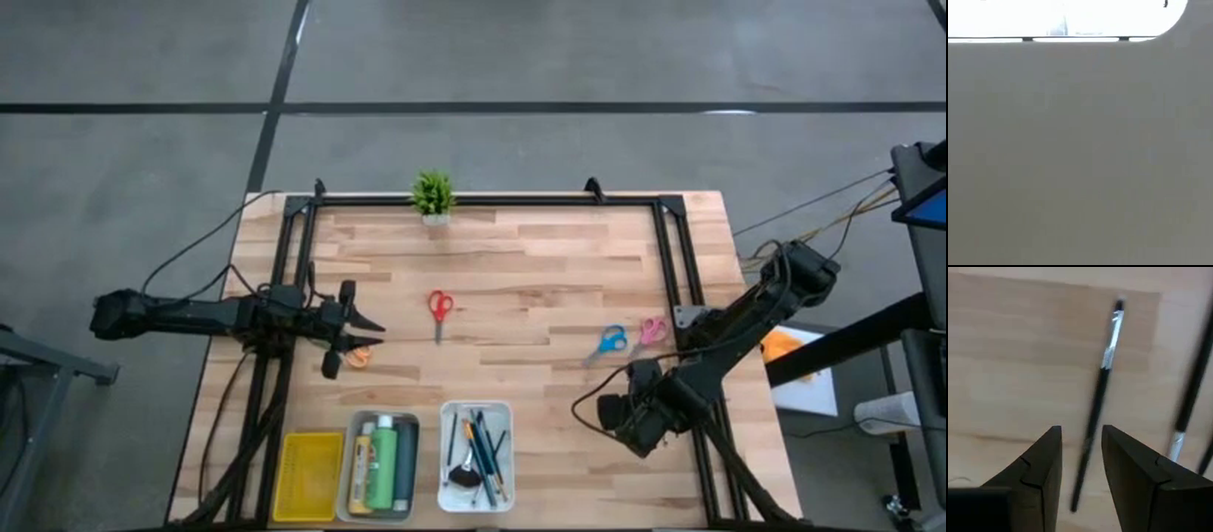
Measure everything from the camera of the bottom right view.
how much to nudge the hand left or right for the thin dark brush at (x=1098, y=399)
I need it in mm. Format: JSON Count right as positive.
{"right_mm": 11}
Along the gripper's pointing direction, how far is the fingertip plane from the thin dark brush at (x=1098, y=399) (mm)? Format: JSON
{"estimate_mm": 44}
